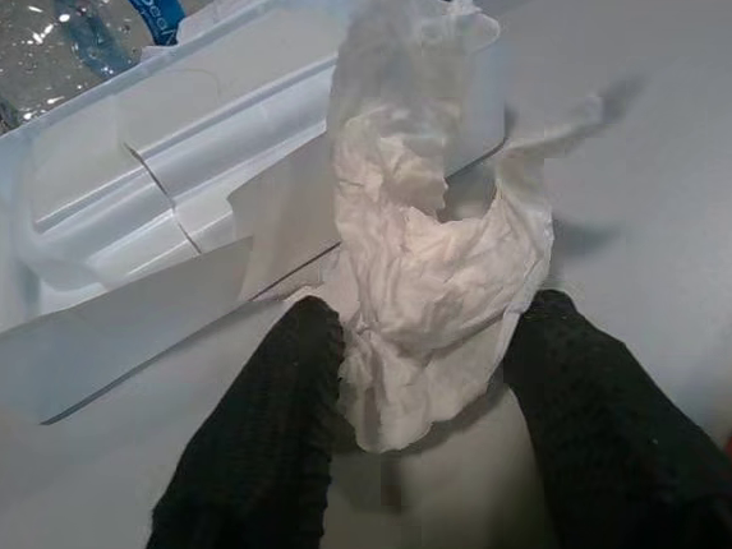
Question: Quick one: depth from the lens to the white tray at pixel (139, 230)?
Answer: 5.3 in.

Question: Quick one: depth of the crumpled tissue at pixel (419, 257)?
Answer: 3.6 in.

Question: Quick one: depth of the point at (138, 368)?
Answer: 5.3 in.

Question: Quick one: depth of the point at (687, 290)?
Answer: 3.9 in.

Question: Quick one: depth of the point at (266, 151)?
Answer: 5.4 in.

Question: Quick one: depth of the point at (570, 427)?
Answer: 2.7 in.

